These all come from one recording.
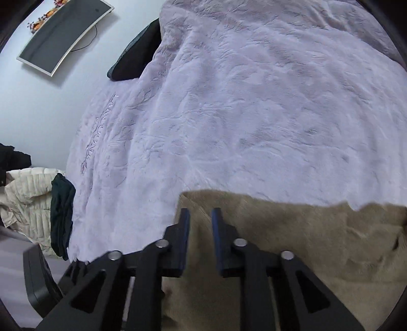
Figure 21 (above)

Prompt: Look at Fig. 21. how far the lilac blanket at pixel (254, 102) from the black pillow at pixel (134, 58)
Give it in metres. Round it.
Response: 0.37 metres

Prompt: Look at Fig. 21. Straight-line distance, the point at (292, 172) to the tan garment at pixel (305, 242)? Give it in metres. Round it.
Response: 0.06 metres

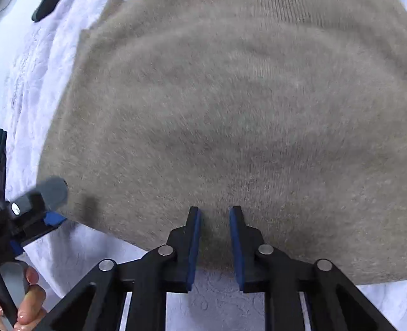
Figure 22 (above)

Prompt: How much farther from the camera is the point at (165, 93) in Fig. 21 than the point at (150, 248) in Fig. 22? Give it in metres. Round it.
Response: 0.09 metres

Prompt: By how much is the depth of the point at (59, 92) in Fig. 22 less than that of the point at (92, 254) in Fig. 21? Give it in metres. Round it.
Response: 0.06 metres

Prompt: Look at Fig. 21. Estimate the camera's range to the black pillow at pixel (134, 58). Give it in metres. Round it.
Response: 0.32 metres

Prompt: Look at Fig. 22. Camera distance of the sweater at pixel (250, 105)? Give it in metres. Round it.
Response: 0.12 metres

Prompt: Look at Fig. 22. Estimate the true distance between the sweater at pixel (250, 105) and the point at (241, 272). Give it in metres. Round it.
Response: 0.10 metres

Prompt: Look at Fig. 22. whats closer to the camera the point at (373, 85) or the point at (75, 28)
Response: the point at (373, 85)

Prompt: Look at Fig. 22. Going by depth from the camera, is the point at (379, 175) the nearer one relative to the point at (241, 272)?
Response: no

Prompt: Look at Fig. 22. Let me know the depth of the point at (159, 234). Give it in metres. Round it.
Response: 0.13 metres

